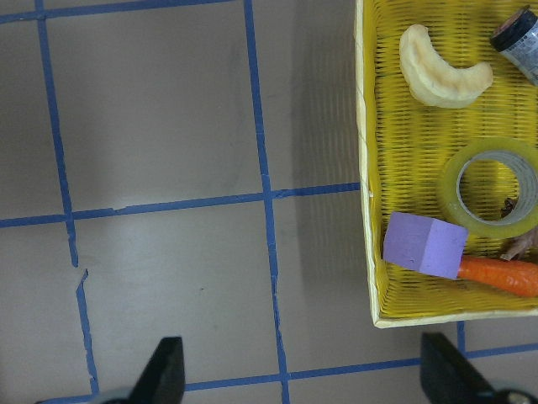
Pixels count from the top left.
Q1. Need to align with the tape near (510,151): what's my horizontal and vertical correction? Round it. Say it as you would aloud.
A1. right by twenty-five centimetres, up by nine centimetres

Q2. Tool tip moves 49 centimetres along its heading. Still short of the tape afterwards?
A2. no

